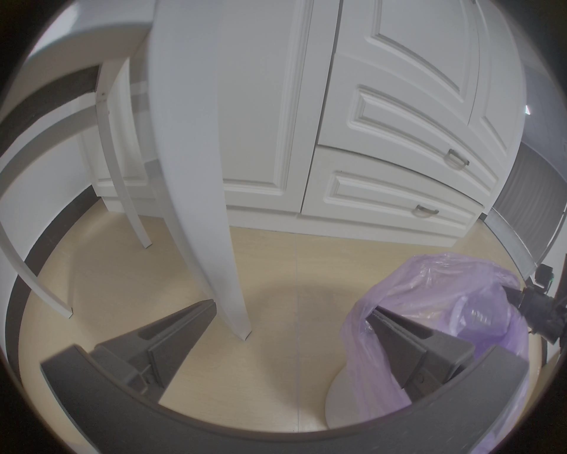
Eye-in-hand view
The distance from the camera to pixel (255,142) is 0.286 metres.
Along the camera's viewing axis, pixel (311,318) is 0.284 metres out.
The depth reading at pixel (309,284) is 0.344 metres.
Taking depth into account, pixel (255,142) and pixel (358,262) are 0.407 metres apart.
